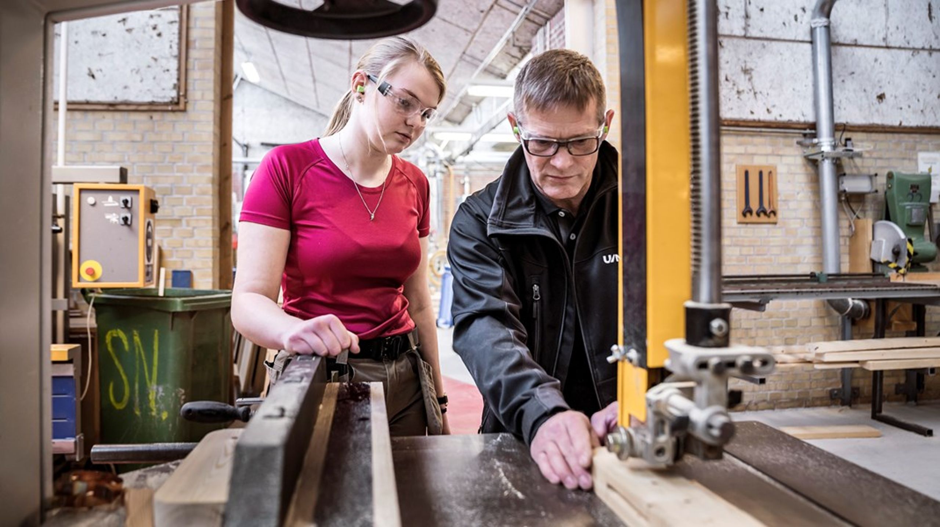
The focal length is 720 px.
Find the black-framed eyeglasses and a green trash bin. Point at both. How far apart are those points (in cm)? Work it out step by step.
Black-framed eyeglasses: pixel (555, 145), depth ≈ 146.8 cm
Green trash bin: pixel (161, 362), depth ≈ 267.2 cm
Gap in the image plane ≈ 145.0 cm
Depth gap = 267.2 − 146.8 = 120.4 cm
Distance = √(gap in the image plane² + depth gap²) = √(145.0² + 120.4²) = 188.5 cm
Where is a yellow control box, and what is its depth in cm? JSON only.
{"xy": [113, 236], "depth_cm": 266.8}
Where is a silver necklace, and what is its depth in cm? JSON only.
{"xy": [357, 184], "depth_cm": 166.1}
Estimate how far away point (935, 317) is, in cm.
451.1
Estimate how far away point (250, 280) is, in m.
1.534
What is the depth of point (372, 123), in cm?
162.7
